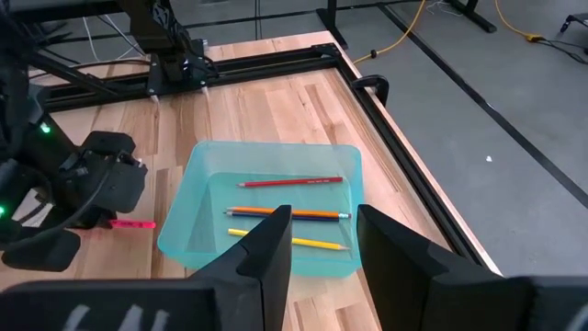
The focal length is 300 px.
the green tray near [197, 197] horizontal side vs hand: Left
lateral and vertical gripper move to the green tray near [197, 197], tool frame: Left by 0.170 m, then down by 0.152 m
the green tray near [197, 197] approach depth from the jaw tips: 0.320 m
